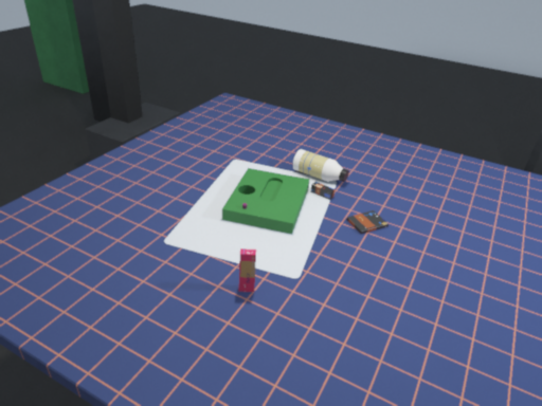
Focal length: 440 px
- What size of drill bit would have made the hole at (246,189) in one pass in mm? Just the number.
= 38
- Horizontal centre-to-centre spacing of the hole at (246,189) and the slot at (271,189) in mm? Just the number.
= 54
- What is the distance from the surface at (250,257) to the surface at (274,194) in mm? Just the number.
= 283
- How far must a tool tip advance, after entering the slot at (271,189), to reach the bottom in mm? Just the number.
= 8
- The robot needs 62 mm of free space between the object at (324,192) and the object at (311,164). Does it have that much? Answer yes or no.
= no
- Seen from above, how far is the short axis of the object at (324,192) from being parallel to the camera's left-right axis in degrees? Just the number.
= 57
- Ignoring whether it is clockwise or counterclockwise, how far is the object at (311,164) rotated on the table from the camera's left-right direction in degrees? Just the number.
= 32
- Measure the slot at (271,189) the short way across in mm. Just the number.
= 34
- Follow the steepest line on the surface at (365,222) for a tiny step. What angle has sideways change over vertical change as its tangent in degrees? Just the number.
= 90
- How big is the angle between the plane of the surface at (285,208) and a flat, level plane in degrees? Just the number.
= 0
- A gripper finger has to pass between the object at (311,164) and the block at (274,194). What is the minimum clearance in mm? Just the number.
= 41
